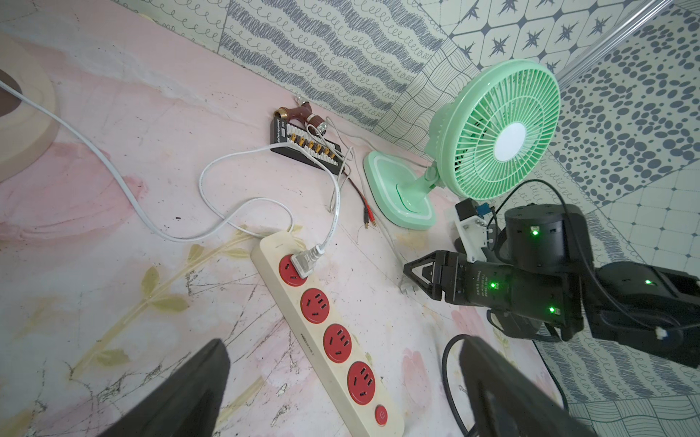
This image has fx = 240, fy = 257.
Is the white plug at (304, 259) at a shallower depth than the green fan at (492, 128)?
Answer:
yes
what is distance of pixel (140, 370) to the camera
Give it in cm.
Answer:
19.5 cm
the depth at pixel (635, 93), in cm?
Answer:
59.2 cm
Estimate how far from the lens pixel (542, 73) is. Give it in cm.
Answer:
36.6 cm
Need depth of pixel (235, 252) from the camera. Give it in cm.
Answer:
28.9 cm
